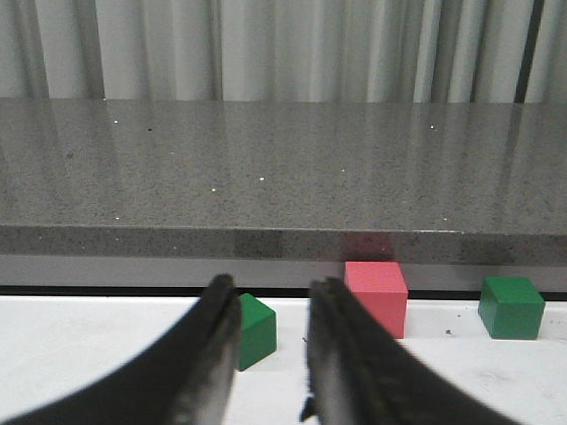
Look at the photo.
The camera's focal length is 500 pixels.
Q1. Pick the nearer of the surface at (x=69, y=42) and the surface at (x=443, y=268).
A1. The surface at (x=443, y=268).

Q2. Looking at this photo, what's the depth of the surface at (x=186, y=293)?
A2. 62.4 centimetres.

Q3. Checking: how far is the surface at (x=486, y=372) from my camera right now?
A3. 50.4 centimetres.

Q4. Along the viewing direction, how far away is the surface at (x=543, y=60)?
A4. 110.4 centimetres.

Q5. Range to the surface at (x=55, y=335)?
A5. 55.5 centimetres.

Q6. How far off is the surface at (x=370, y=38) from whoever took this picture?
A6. 110.0 centimetres.

